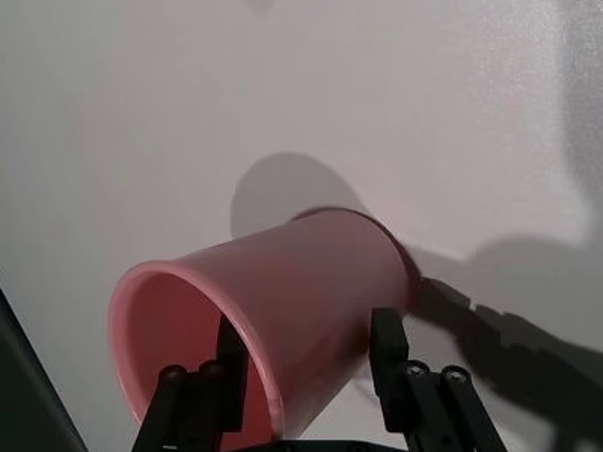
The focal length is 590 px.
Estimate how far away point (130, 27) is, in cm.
27.0
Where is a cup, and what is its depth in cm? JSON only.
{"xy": [284, 291], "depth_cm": 15.7}
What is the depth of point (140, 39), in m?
0.267
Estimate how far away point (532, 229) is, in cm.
18.1
